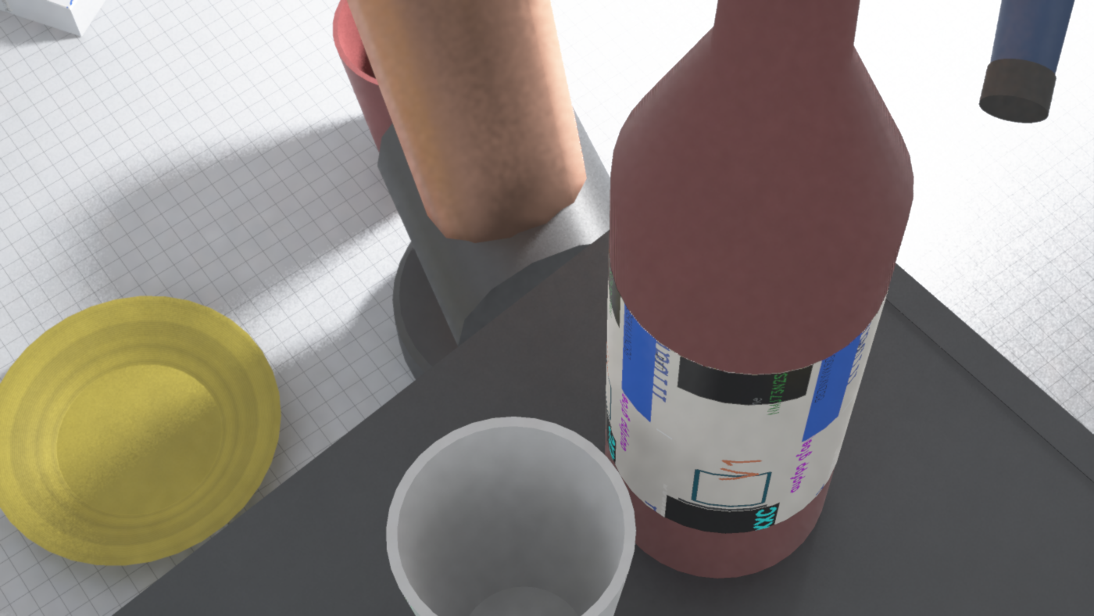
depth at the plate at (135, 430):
38 inches
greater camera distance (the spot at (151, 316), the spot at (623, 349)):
the spot at (151, 316)
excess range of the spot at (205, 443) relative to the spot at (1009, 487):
14 inches
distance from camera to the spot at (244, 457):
37 inches
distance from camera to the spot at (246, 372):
38 inches
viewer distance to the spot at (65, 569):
36 inches
